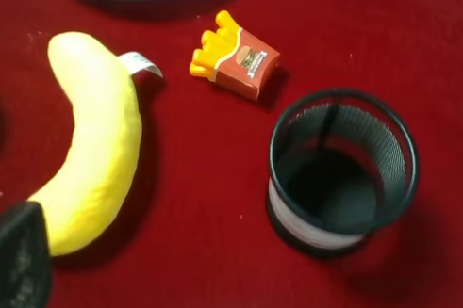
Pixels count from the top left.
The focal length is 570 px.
Relative to the camera, the banana at (83,197) sits at a depth of 14.5 inches.
The TCP must translate sideways to align with the banana at (83,197), by 4.3 inches to the left.
